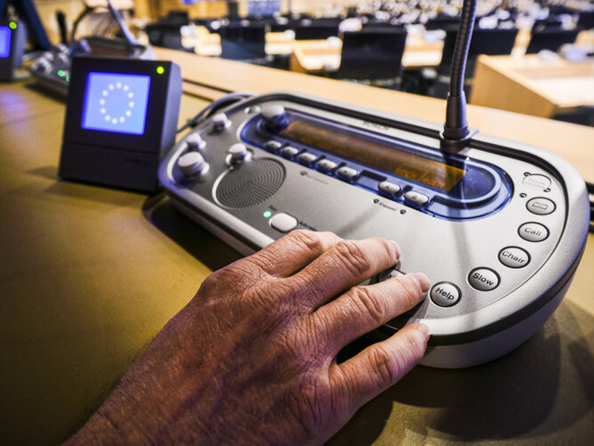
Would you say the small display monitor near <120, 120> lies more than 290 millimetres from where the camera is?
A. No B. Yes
B. Yes
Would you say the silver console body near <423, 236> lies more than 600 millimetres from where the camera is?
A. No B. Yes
A. No
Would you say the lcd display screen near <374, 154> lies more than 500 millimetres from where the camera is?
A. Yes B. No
B. No
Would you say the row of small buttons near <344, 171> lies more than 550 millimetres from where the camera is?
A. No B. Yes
A. No
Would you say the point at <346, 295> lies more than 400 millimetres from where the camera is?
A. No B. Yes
A. No
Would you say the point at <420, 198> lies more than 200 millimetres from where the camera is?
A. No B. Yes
B. Yes
